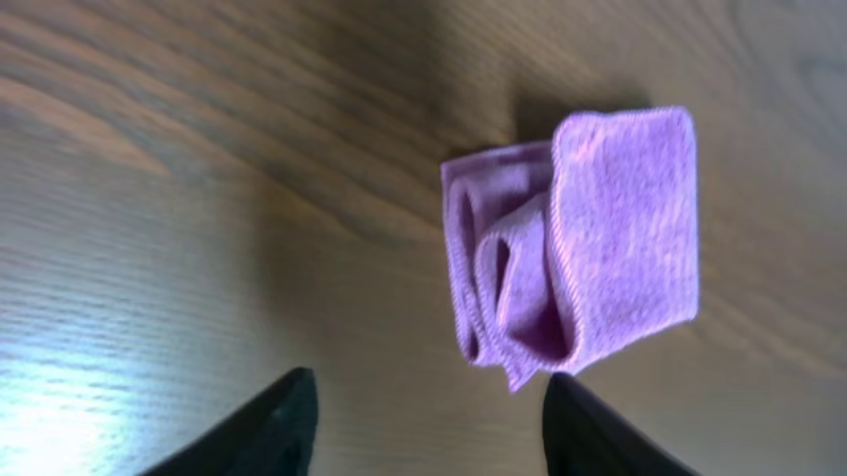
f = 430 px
Is the cloth at (572, 206) within a radius of 59 mm around the gripper fingertips? Nope
